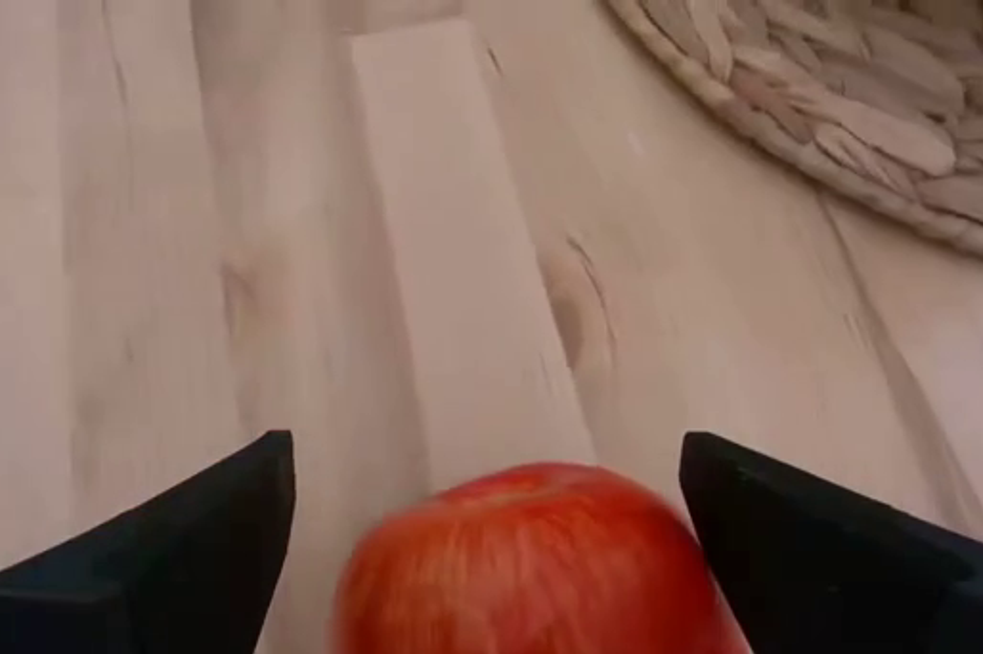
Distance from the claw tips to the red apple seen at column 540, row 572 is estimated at 2.3 centimetres.
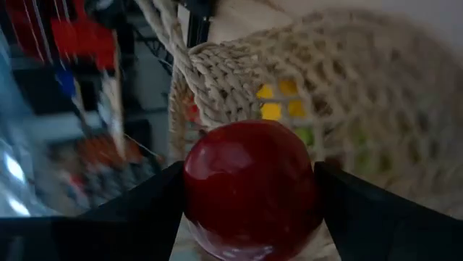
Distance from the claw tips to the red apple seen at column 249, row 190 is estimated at 3.0 centimetres.
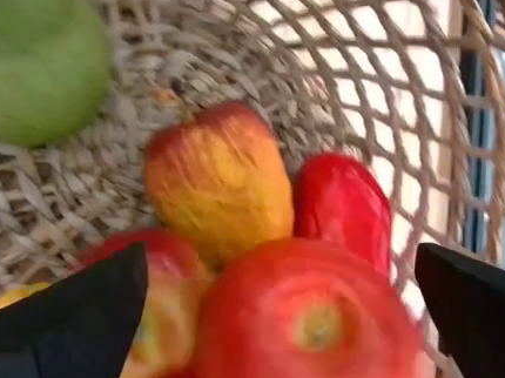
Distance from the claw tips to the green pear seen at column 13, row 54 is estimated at 14.0 centimetres.
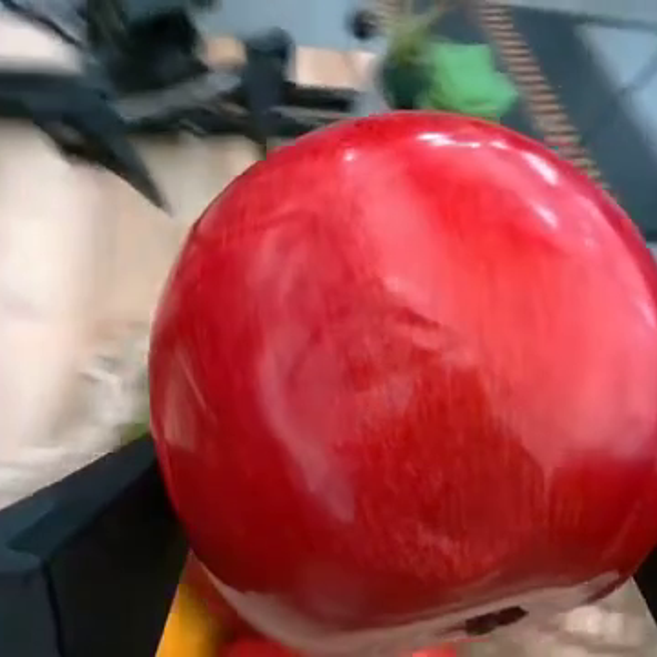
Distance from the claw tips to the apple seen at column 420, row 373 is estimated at 4.5 centimetres.
